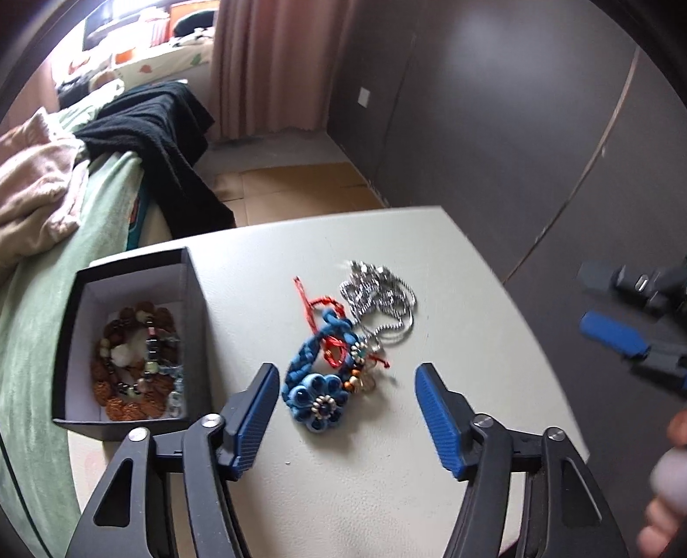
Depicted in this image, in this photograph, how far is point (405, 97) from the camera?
0.78m

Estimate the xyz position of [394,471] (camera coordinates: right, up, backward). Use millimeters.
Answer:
(33, -122, -137)

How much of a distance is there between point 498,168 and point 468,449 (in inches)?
26.43

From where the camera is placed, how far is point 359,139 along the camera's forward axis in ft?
3.74

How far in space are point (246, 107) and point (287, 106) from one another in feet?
0.74

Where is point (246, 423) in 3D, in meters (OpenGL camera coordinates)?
(-0.030, -0.044, -0.070)

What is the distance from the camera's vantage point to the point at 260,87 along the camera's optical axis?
1.07 meters

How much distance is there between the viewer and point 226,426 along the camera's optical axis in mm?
67

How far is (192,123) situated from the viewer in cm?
74.6

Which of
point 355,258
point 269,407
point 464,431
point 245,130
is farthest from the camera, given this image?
point 245,130

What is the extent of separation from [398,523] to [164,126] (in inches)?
33.32

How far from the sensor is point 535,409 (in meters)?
0.17

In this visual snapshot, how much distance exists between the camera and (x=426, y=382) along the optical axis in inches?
3.61

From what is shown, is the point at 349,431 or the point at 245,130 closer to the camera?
the point at 349,431

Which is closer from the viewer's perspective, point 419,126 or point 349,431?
point 349,431

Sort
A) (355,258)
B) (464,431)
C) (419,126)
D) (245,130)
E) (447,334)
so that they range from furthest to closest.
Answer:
(245,130), (419,126), (355,258), (447,334), (464,431)

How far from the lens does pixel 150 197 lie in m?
0.49

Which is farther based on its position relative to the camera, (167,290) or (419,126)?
(419,126)

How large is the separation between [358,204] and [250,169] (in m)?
0.54

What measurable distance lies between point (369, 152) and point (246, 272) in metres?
1.05

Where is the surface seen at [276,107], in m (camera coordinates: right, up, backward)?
(-0.359, 0.929, -1.198)

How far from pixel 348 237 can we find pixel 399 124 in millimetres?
816

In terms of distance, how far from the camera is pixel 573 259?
0.40 metres
